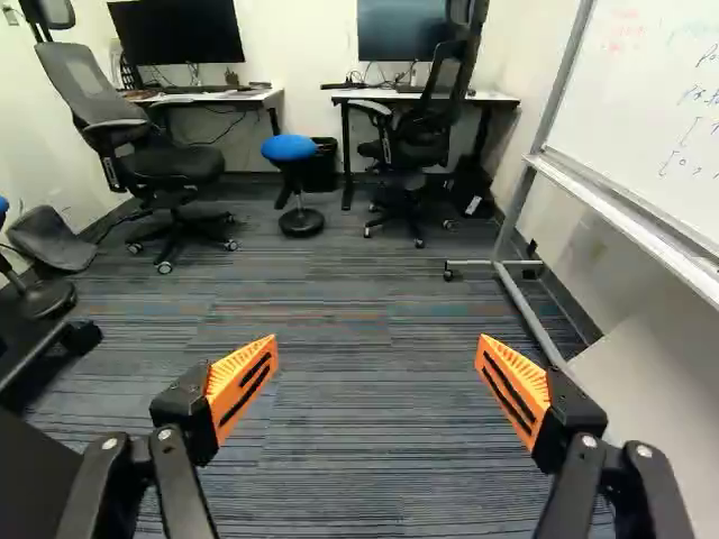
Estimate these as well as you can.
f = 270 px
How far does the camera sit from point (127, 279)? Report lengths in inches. 60.4 inches.
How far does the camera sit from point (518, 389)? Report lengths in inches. 5.2 inches.
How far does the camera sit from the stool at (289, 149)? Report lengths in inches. 59.7 inches.
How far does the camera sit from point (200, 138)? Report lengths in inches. 93.8 inches.
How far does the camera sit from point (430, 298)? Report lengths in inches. 56.6 inches.
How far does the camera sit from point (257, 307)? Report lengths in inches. 54.5 inches.
